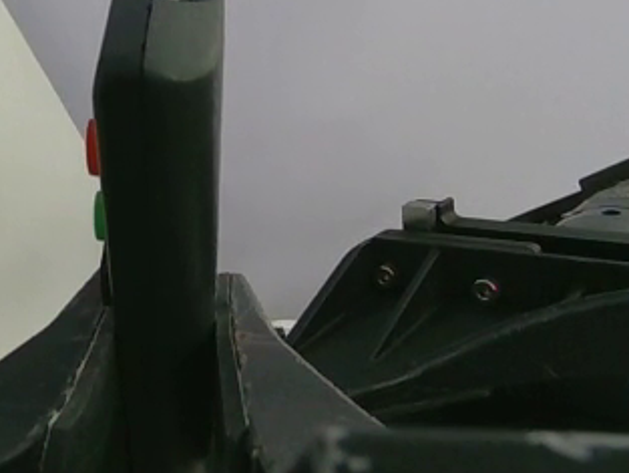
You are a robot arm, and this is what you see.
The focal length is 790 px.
I'd like the distance from the camera to the spot at (340,158).
Options: 135.9 cm | 48.6 cm | 81.3 cm
81.3 cm
what is distance of the spot at (294,232) to the camera
Options: 337.8 cm | 674.7 cm | 169.2 cm | 84.7 cm
84.7 cm
Measure the spot at (21,298) to the spot at (340,158), straight line.
Options: 37.6 cm | 81.7 cm
37.6 cm
Between the spot at (449,333) and the spot at (9,411), what's the distance?
Options: 3.7 cm | 7.4 cm | 14.7 cm | 29.3 cm
14.7 cm
